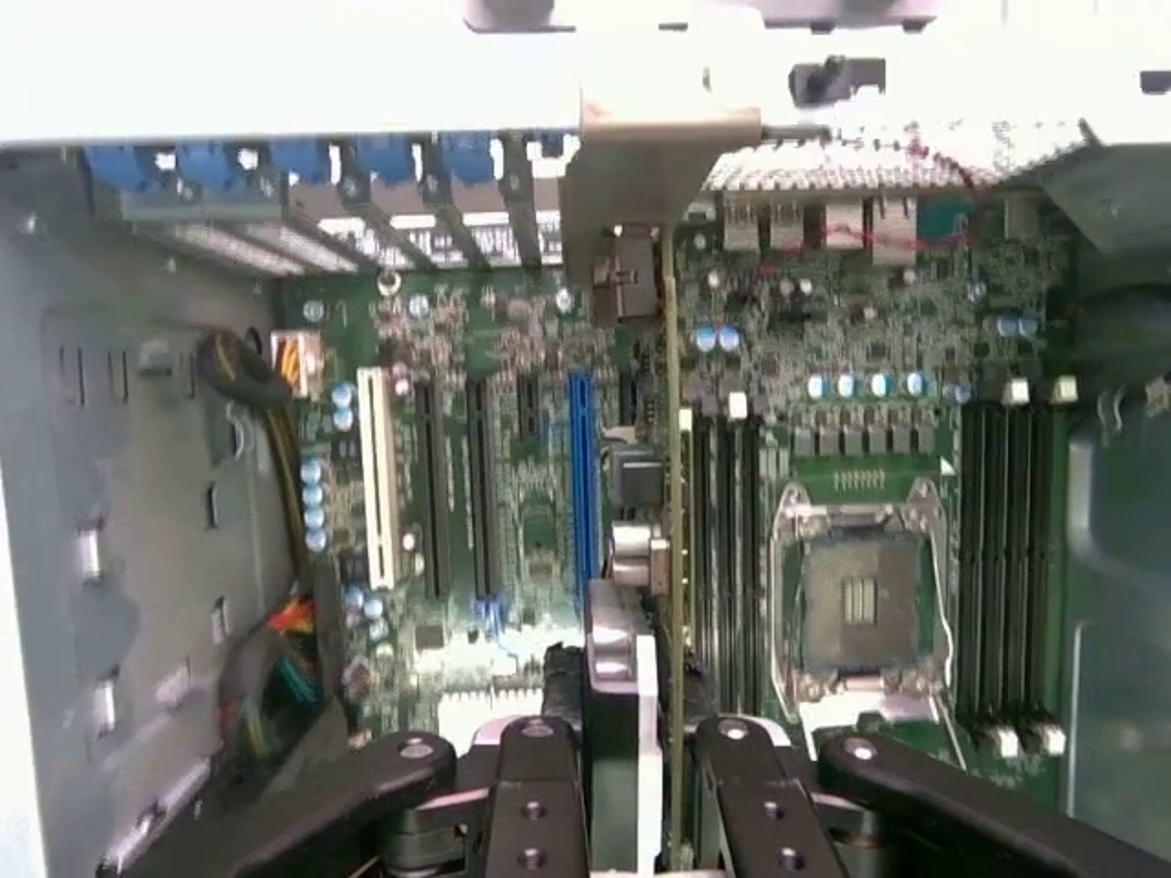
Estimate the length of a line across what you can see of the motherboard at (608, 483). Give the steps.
Actual size: about 31.7 cm
Edge pixels: (302, 474), (1061, 498)
Apparent size = sqrt((1061 - 302)^2 + (498 - 474)^2) = 759 px
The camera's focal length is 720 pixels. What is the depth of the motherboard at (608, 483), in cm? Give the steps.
Distance from the camera = focal length * actual size / apparent size = 720 * 31.7 / 759 = 30.1 cm
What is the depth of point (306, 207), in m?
0.185
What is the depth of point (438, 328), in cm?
29.0
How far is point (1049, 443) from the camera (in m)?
0.298
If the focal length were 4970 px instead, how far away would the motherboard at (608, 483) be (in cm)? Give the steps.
Distance from the camera = focal length * actual size / apparent size = 4970 * 31.7 / 759 = 207.6 cm
